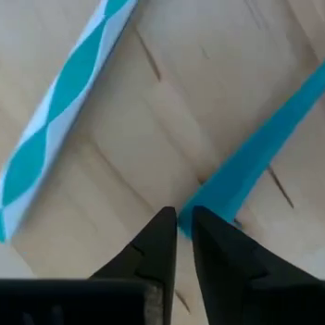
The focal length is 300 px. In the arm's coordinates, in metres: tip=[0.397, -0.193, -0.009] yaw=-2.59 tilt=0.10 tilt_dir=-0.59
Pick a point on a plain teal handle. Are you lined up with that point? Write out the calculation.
Plain teal handle: at (292, 120)
Spot straight below the gripper: (186, 218)
Offset right in the image ≈ 0.029 m
Offset up in the image ≈ 0.036 m
Image right, in the arm's axes = (cos(yaw), sin(yaw)) = (cos(-2.59), sin(-2.59)) = (-0.852, -0.524)
Image up, in the arm's axes = (-sin(yaw), cos(yaw)) = (0.524, -0.852)
Move = offset right × image right + offset up × image up = 0.029 × (-0.852, -0.524) + 0.036 × (0.524, -0.852) = (-0.006, -0.046) m
New position = tip + move = (0.397, -0.193) + (-0.006, -0.046) = (0.391, -0.239) m
Distance to move = √((-0.006)² + (-0.046)²) = 0.046 m
Lined up (within 0.02 m)? 0.046 ≥ 0.02, so no
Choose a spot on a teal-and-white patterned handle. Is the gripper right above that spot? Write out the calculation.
Teal-and-white patterned handle: at (54, 120)
Spot straight below the gripper: (186, 218)
Offset right in the image ≈ -0.039 m
Offset up in the image ≈ 0.037 m
Image right, in the arm's axes = (cos(yaw), sin(yaw)) = (cos(-2.59), sin(-2.59)) = (-0.852, -0.524)
Image up, in the arm's axes = (-sin(yaw), cos(yaw)) = (0.524, -0.852)
Move = offset right × image right + offset up × image up = -0.039 × (-0.852, -0.524) + 0.037 × (0.524, -0.852) = (0.053, -0.011) m
New position = tip + move = (0.397, -0.193) + (0.053, -0.011) = (0.450, -0.204) m
Distance to move = √(0.053² + (-0.011)²) = 0.054 m
Lined up (within 0.02 m)? 0.054 ≥ 0.02, so no
